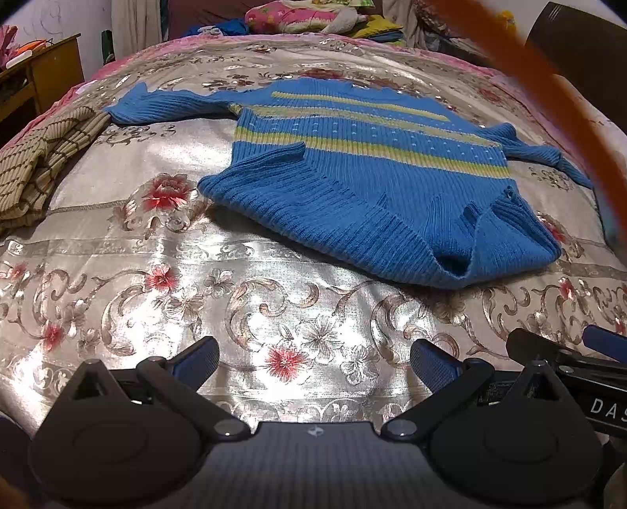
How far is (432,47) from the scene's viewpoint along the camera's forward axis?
158.5cm

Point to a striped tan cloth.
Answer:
(40, 164)

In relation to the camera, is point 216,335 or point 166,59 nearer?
point 216,335

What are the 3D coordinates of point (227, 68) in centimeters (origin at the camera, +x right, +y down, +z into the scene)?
(-18.4, -40.7, 52.6)

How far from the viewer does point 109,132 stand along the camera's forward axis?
319 mm

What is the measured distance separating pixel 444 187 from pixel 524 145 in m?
0.25

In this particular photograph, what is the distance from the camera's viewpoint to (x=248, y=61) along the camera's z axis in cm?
57.7

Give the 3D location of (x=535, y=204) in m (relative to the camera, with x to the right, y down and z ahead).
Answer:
(0.282, -0.068, 0.293)

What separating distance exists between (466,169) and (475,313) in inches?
7.46

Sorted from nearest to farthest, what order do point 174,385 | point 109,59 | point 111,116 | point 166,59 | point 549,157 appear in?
point 174,385 → point 111,116 → point 549,157 → point 166,59 → point 109,59

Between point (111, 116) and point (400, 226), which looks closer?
point (400, 226)

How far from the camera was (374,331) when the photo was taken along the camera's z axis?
174 millimetres

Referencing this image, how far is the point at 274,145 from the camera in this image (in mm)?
280

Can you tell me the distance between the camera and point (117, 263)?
19.1 cm

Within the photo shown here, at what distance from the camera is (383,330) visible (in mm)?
175

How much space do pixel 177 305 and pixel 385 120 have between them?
0.33 m

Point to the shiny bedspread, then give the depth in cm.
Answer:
(242, 282), 19.2 cm

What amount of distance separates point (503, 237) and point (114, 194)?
350 mm

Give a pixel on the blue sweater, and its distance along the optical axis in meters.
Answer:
[363, 183], 0.255 meters

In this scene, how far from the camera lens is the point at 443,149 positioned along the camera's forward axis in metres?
0.31
